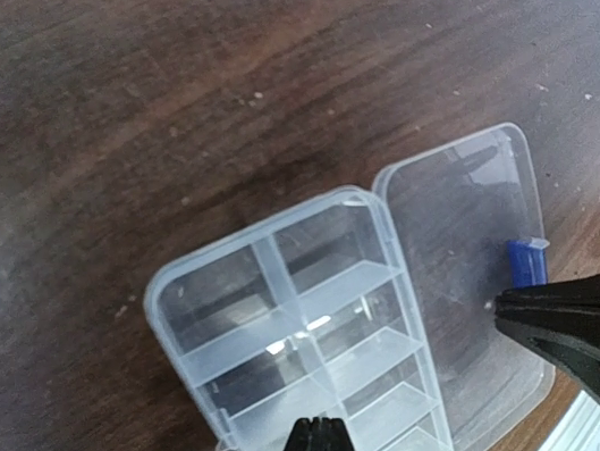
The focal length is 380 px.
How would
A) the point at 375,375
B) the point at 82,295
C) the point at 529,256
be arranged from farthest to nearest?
1. the point at 529,256
2. the point at 375,375
3. the point at 82,295

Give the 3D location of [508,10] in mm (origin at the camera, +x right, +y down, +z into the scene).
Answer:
(100, -105, 146)

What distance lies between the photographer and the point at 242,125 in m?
0.10

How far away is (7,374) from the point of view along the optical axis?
7.7 cm

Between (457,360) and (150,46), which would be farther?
(457,360)

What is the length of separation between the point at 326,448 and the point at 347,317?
1.75 inches

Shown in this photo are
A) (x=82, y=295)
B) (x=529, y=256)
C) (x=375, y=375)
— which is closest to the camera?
(x=82, y=295)

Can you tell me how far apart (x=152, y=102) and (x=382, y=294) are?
87 mm

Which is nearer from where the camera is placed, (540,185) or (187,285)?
(187,285)

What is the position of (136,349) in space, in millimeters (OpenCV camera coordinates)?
(-44, 33, 92)

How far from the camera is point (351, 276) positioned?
0.11 meters

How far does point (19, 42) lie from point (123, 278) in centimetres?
7.0

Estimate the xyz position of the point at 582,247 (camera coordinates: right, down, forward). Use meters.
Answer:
(0.164, 0.011, 0.179)

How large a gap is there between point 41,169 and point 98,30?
39 mm

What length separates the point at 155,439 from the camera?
94 mm

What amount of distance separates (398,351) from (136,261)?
0.08 meters

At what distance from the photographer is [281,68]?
10.4 cm

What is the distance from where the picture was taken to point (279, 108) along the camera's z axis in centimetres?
10.5

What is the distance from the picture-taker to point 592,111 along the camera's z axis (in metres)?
0.18

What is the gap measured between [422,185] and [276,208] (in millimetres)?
54

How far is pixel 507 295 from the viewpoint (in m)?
0.12

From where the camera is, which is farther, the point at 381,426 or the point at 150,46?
the point at 381,426

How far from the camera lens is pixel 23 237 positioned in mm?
79
